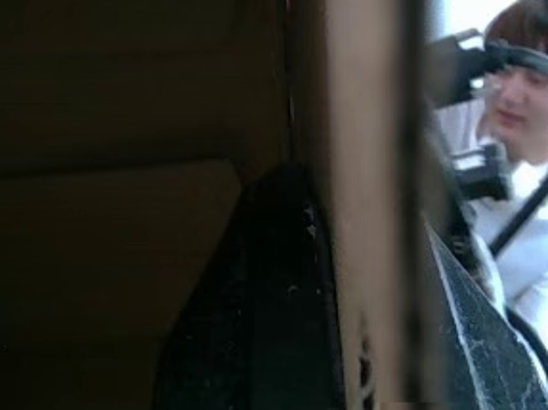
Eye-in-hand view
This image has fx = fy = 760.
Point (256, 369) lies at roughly 2.5 inches from the camera.
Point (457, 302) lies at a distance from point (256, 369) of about 0.7 inches.
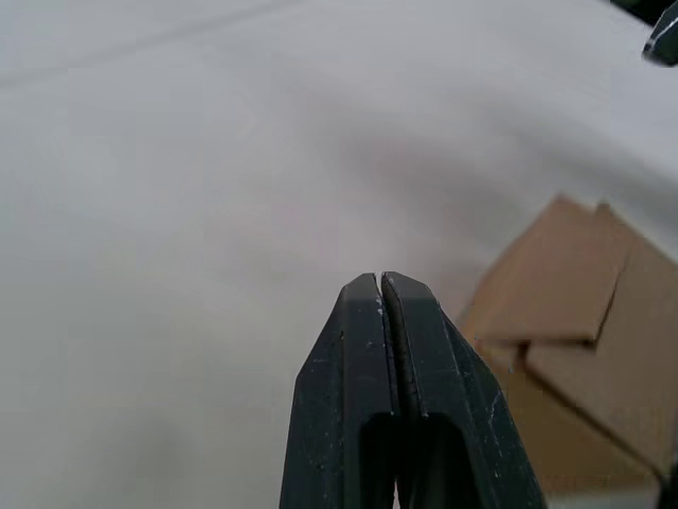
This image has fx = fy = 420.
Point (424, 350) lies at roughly 2.5 inches from the camera.
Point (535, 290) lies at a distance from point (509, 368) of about 1.3 inches.
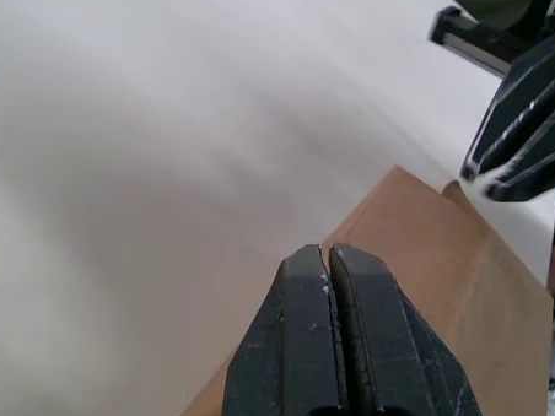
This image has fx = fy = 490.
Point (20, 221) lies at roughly 5.8 inches from the camera.
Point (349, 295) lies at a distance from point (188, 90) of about 7.2 inches.
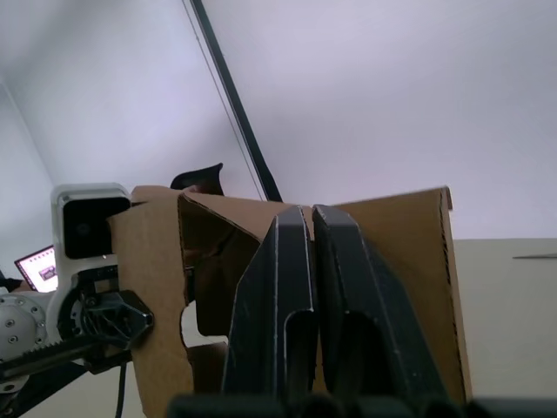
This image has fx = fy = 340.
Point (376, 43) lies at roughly 29.0 inches from the camera.
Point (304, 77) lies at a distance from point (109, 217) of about 29.0 inches.
